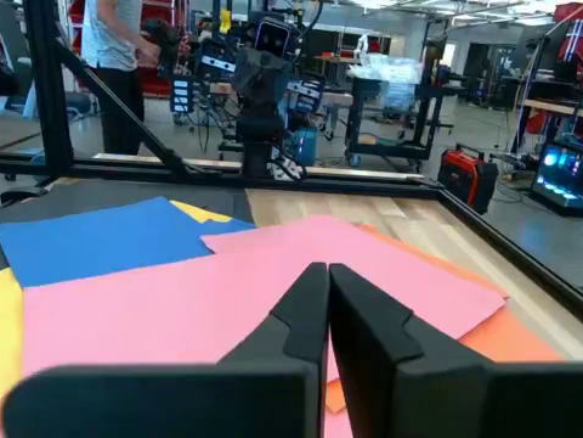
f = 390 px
Depth reading at the spot at pixel (96, 196)? Tell me briefly.
Roughly 65.6 cm.
Does the spot at pixel (15, 354) lie beyond 40 cm of the camera? Write 1 for yes and 0 for no.
0
Checking: how far is the spot at pixel (372, 365) from my camera right now? Tell me briefly.
It's roughly 6.6 cm from the lens.
whats closer to the camera the spot at pixel (32, 17) or the spot at pixel (572, 122)
Tell me briefly.
That's the spot at pixel (32, 17).
Determine whether the spot at pixel (357, 116) is located at a distance greater than 100 cm from the camera. Write 1 for yes and 0 for no.
1
Between the spot at pixel (357, 116) and the spot at pixel (32, 17), what's the distance? Tell me briefly.
265.0 cm or so.
Given 480 cm, is the spot at pixel (562, 220) nearer the camera than that? Write 1 for yes and 0 for no.
1
